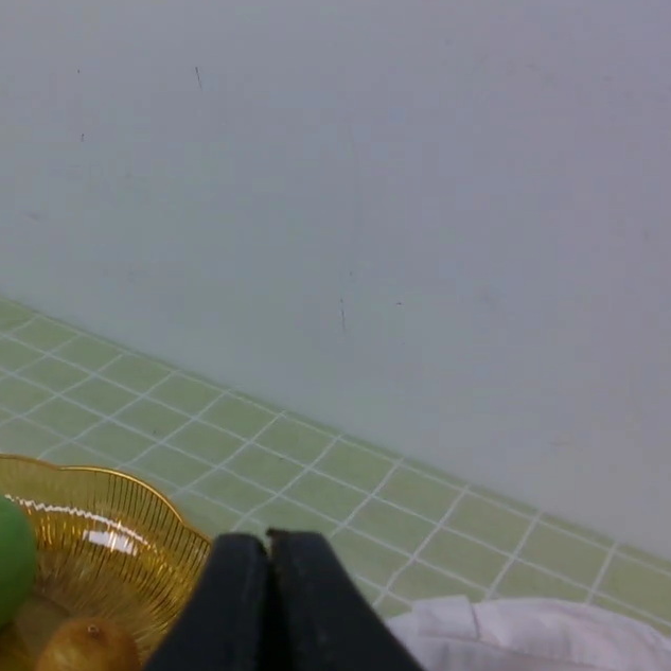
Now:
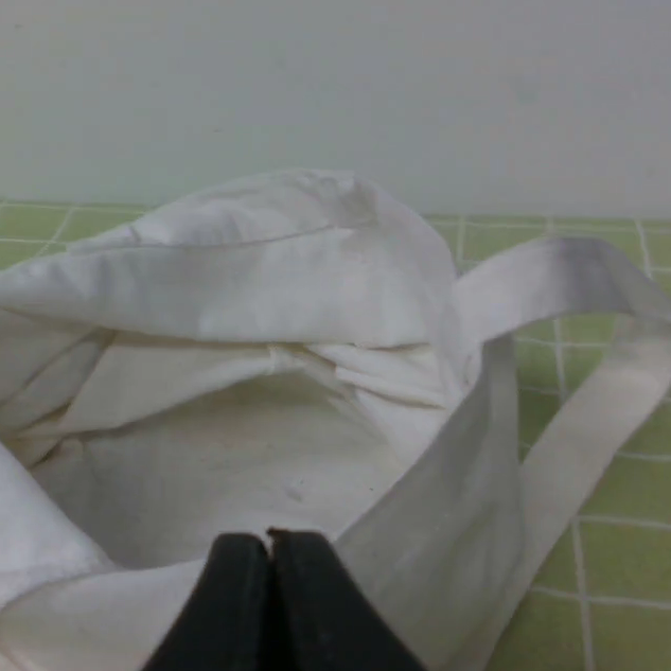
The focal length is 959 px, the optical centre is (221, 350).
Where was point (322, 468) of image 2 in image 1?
out of view
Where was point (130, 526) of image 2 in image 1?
out of view
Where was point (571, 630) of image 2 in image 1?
out of view
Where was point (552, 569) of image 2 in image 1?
out of view
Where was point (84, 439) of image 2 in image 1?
out of view
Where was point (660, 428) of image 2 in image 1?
out of view
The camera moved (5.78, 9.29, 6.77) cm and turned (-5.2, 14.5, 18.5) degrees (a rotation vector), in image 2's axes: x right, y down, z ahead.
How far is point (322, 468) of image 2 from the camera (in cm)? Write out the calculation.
Match in image 1: out of view, so can't triangulate
Depth ≈ 37.5 cm
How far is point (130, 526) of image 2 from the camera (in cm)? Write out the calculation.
Match in image 1: out of view, so can't triangulate
Depth ≈ 35.2 cm
